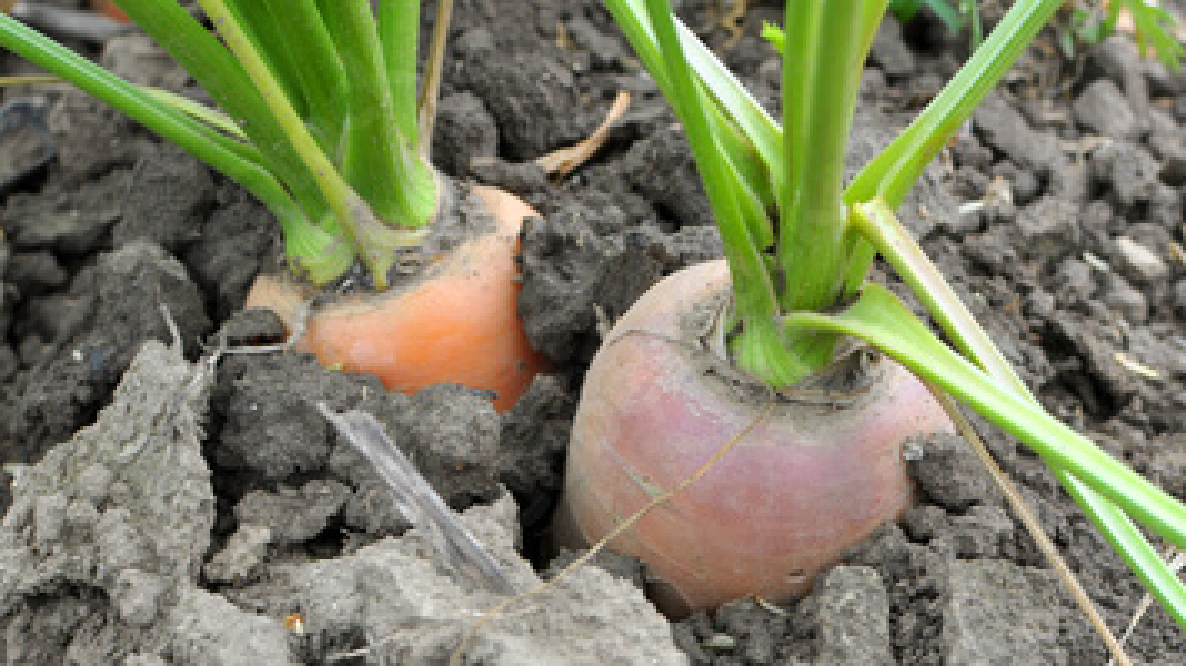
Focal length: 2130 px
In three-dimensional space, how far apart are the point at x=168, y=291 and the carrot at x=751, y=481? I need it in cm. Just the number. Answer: 9.3
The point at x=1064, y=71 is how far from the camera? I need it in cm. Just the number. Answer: 36.9
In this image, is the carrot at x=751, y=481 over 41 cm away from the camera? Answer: no
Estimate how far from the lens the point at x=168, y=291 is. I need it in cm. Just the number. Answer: 30.2
